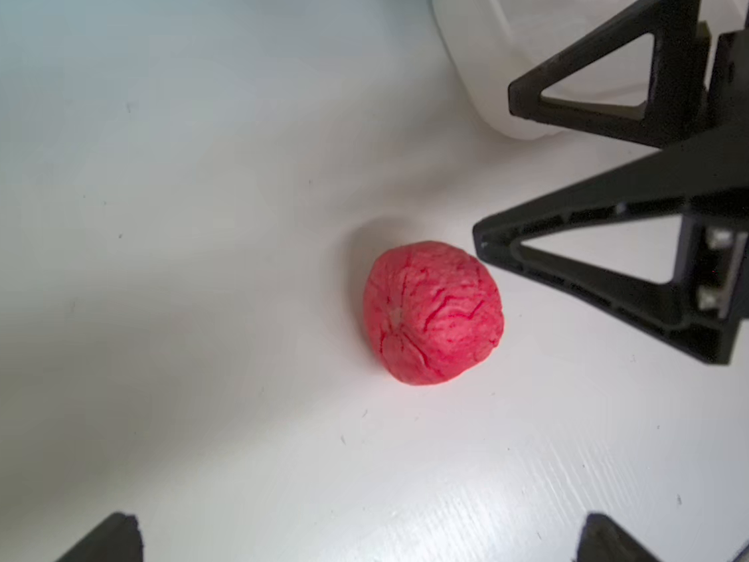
* **jaw tip to the bare apple distance:** 5.4 inches.
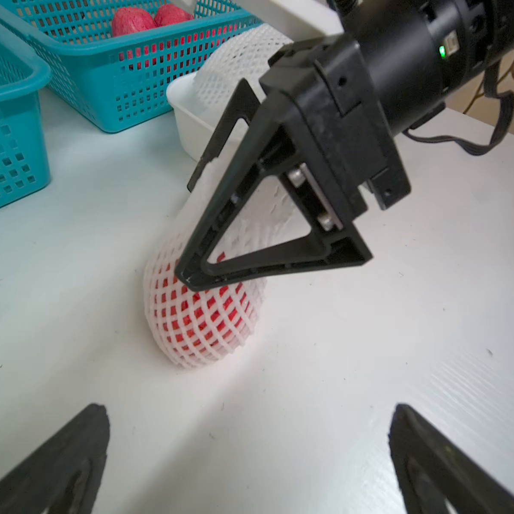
* **jaw tip to the apple located at (196, 311) distance:** 3.4 inches.
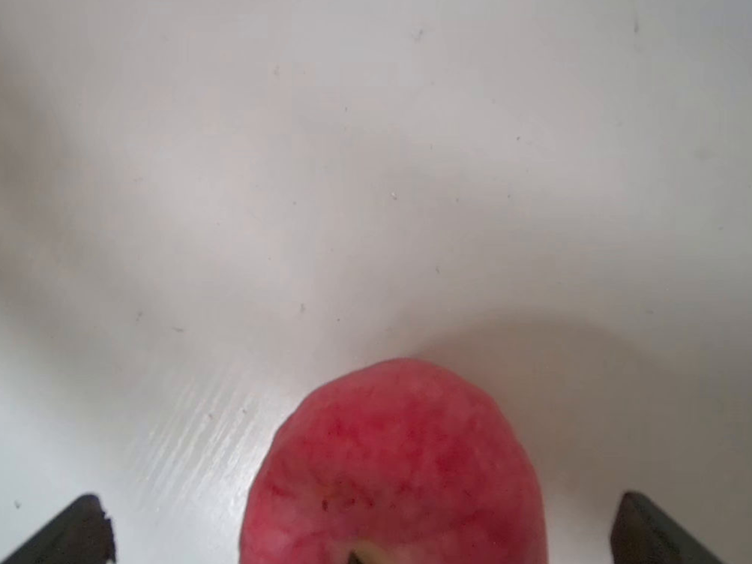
* **jaw tip to the bare red apple located at (395, 539) distance:** 0.3 inches.
